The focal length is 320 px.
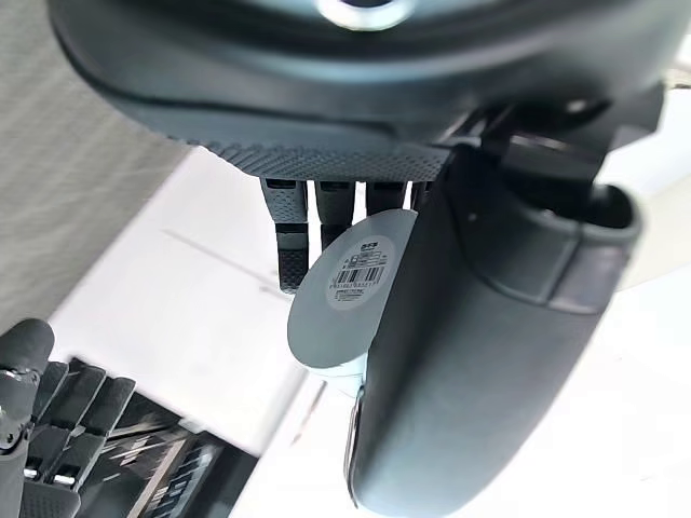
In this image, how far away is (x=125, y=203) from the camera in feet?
3.267

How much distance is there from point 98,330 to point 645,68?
47.42 inches

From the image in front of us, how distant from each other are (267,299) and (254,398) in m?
0.282

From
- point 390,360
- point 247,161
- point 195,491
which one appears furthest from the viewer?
point 195,491

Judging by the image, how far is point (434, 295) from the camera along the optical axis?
0.050 meters

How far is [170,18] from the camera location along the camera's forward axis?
0.038 m

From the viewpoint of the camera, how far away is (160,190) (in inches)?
42.83

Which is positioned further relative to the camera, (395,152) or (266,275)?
(266,275)

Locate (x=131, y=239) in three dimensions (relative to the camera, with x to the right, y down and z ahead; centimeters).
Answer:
(-72.3, -10.9, 102.7)

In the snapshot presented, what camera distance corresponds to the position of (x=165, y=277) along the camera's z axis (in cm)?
98.8

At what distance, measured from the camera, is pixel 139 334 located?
93.1 centimetres

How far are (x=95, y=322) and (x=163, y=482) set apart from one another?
49.2 centimetres

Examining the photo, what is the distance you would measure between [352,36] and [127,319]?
1.140 metres

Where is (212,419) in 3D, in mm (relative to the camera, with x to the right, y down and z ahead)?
(-393, 393, 865)

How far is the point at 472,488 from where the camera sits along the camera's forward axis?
66mm

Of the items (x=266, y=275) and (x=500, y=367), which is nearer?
(x=500, y=367)

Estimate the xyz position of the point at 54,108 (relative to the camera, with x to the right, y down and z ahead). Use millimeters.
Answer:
(-690, -374, 720)

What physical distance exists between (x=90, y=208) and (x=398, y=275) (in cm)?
114.1

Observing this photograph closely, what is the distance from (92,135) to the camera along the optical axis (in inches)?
32.41

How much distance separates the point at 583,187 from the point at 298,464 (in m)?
0.984

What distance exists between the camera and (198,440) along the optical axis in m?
0.849

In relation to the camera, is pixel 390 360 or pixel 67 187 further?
pixel 67 187

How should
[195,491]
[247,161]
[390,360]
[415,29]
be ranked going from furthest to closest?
1. [195,491]
2. [247,161]
3. [390,360]
4. [415,29]
